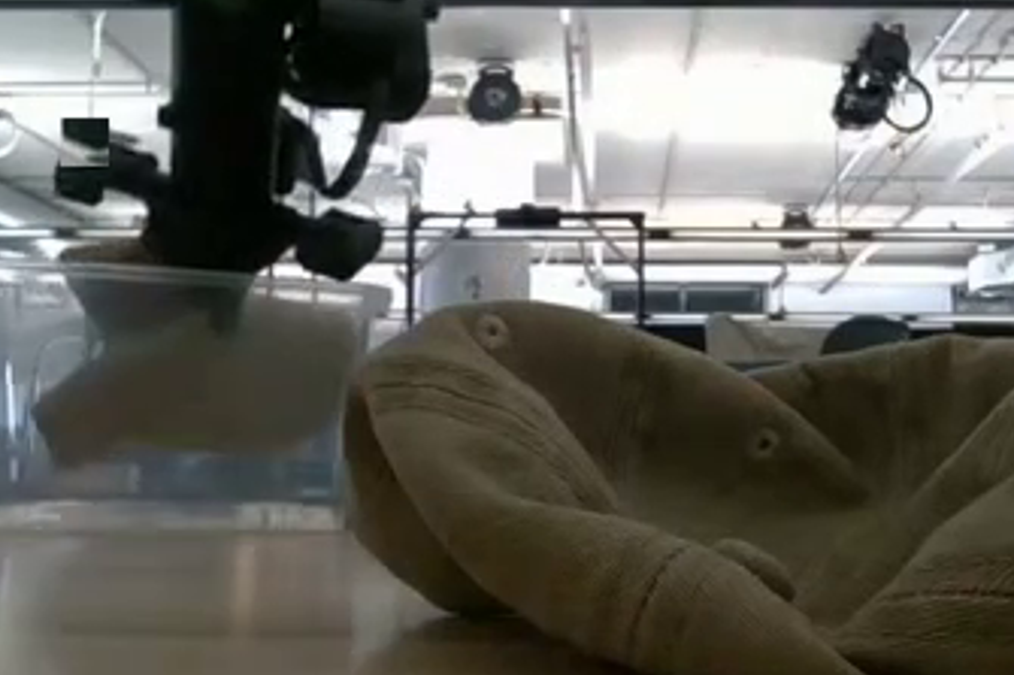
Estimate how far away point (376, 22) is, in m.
0.536
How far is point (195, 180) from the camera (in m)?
0.538
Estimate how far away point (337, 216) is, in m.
0.569
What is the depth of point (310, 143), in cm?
60.7
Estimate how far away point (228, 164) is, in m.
0.535
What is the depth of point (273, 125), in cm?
54.4
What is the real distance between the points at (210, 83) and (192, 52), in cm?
1.6
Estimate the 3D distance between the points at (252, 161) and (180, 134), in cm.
3.9
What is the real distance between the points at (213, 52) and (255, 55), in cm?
2.1
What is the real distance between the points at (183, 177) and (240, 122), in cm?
4.8
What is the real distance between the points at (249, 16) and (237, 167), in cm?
8.1
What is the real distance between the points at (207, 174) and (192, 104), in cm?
3.8
